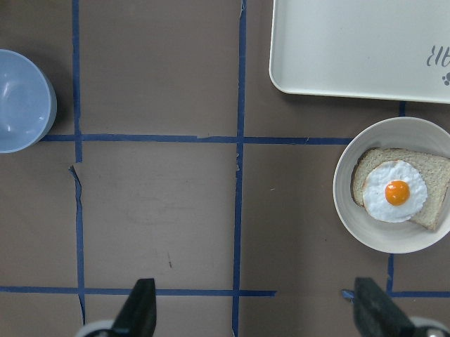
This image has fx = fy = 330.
1. Please give the three-axis offset from the jaws to the bread at (433,168). I need it in cm. Answer in a sentence.
I can touch the bread at (433,168) with my fingertips by moving 29.0 cm right, 2.6 cm up and 31.9 cm forward.
